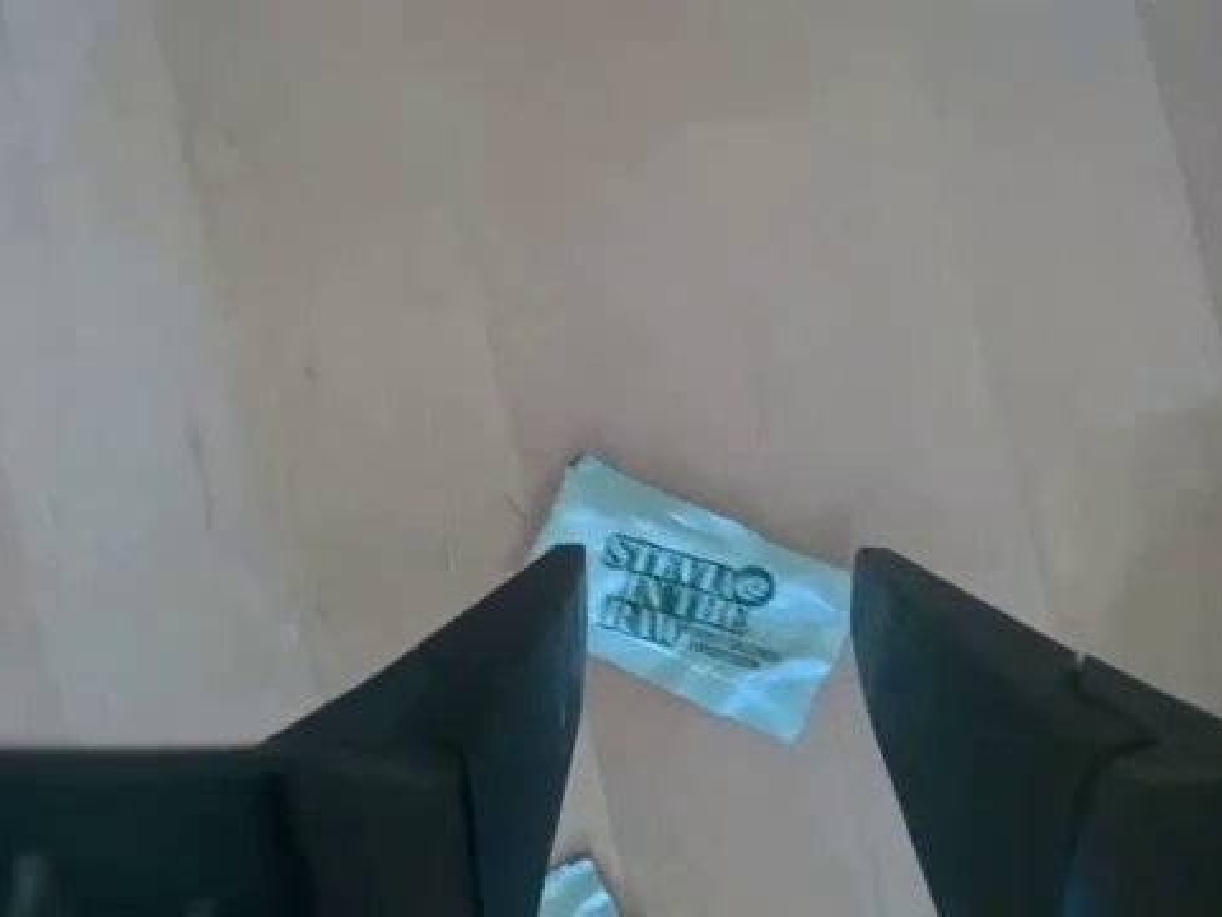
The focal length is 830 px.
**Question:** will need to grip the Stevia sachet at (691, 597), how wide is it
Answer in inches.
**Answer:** 1.3 inches

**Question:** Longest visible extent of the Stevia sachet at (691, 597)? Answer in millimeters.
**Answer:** 61 millimeters

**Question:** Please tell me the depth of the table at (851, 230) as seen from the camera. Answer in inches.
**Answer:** 6.2 inches

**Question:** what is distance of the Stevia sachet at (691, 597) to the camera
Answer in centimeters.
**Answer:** 15.5 centimeters

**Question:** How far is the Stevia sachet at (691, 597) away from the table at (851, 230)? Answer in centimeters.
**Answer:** 7.7 centimeters

